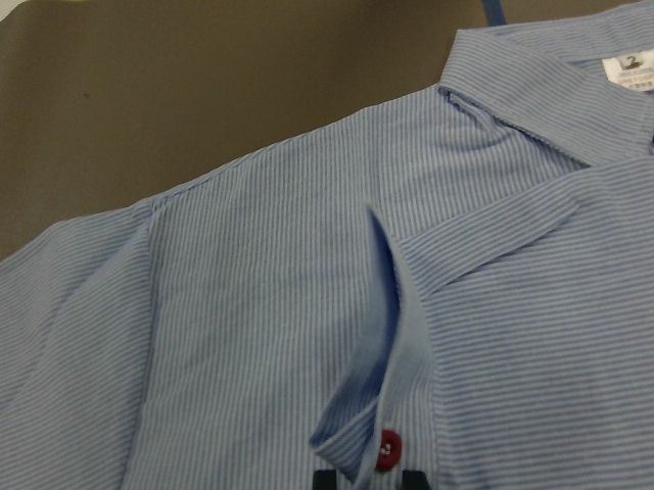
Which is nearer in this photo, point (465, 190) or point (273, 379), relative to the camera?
point (273, 379)

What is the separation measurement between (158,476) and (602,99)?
0.875 ft

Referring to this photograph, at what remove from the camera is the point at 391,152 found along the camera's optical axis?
249 millimetres

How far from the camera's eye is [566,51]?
25.3 centimetres

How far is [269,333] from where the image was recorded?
0.706 ft

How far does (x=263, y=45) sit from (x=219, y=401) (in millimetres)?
230

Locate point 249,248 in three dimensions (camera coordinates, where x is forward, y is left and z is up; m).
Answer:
(0.239, 0.040, -0.003)

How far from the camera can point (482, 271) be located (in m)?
0.204

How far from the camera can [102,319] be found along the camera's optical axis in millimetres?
234

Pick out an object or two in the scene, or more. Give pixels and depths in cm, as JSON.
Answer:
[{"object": "raised cuff", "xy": [400, 337], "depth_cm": 18.2}, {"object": "red button", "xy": [388, 447], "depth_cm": 17.5}]

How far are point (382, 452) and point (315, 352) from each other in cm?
5.0

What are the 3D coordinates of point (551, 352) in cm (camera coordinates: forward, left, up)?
(18.2, -8.6, -4.2)

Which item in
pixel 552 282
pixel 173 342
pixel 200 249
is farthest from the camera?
pixel 200 249

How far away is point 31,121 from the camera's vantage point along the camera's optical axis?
33.1cm

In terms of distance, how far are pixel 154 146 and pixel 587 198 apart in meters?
0.240

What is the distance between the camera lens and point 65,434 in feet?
0.693

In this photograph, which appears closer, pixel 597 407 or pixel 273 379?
pixel 597 407

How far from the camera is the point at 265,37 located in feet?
1.048
